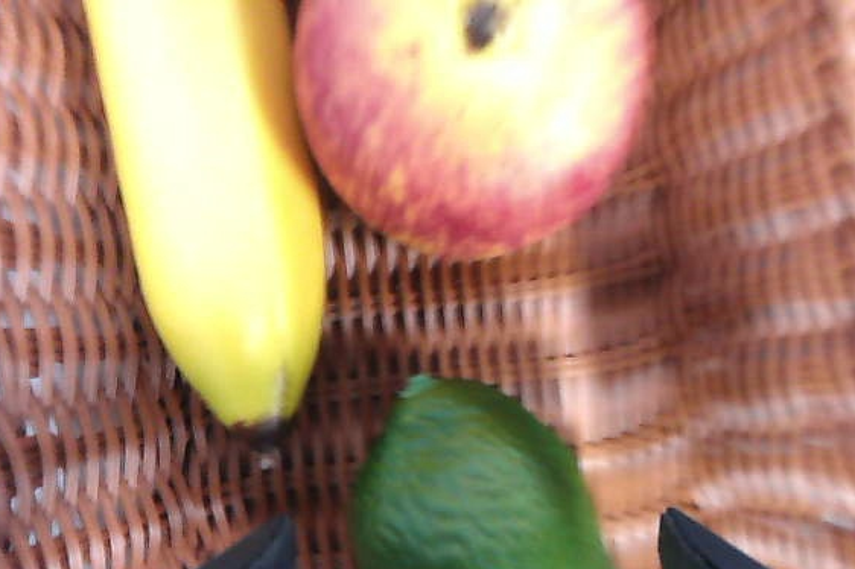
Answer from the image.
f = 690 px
- Cutting a strip off one side of this photo to lose the yellow banana but keep the red apple, which side should I cut, left or right?
A: left
B: right
- A
- If you packed items into a bag while scanning the picture left to right, would the red apple go in after the yellow banana?
A: no
B: yes
- B
- If the robot turned its wrist camera as little as possible so that the wicker basket at (743, 350) ended up dead centre, would it turn right or left?
A: left
B: right
- B
